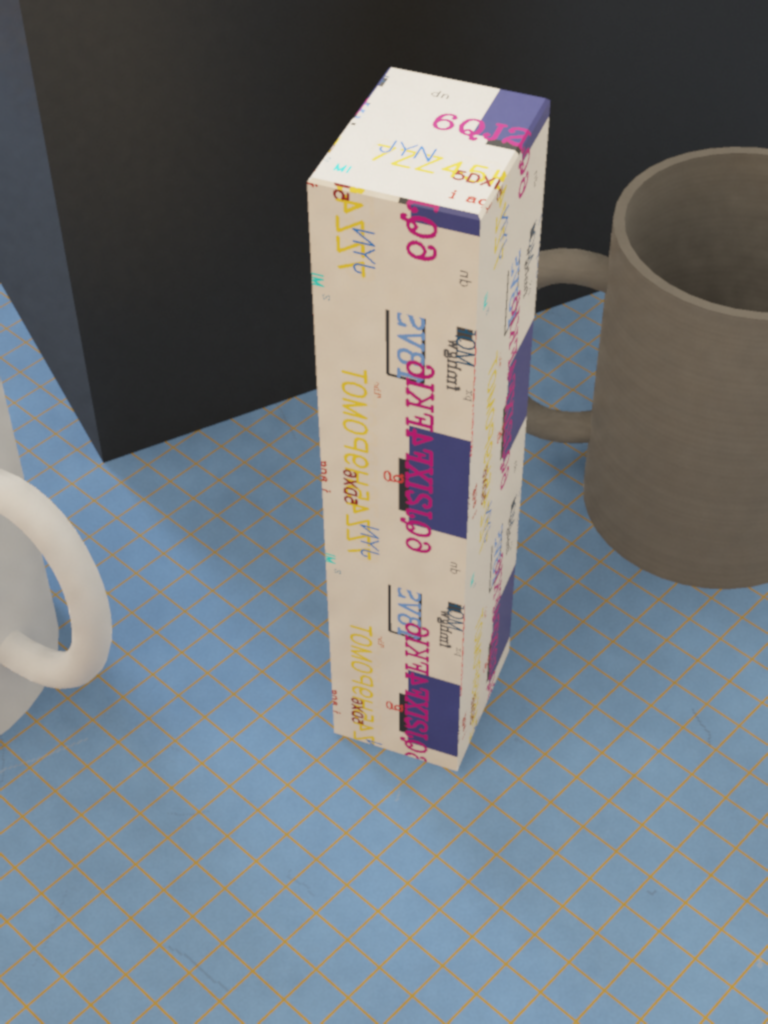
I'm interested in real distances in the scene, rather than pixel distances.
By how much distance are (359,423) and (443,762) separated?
12.1 centimetres

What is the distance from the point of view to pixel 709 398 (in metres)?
0.44

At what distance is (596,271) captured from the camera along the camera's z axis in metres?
0.46

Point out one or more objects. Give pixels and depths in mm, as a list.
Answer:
- mug (678, 371): 443 mm

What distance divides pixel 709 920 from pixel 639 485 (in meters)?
0.13

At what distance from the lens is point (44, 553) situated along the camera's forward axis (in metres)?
0.39

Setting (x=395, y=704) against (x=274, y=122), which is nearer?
(x=395, y=704)

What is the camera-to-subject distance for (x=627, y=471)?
481mm

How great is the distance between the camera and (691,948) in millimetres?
413

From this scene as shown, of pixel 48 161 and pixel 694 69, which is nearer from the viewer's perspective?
pixel 48 161

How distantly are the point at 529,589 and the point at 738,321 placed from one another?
0.373ft

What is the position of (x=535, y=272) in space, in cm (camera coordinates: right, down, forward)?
(3.5, -5.5, 37.7)

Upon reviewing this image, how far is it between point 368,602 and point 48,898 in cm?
11.4

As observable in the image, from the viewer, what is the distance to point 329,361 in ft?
1.18

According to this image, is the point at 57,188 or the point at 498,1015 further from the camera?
the point at 57,188

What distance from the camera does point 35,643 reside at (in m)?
0.44

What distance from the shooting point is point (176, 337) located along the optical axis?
0.52 metres

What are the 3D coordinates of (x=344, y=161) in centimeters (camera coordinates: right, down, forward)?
(-0.8, -7.1, 33.0)
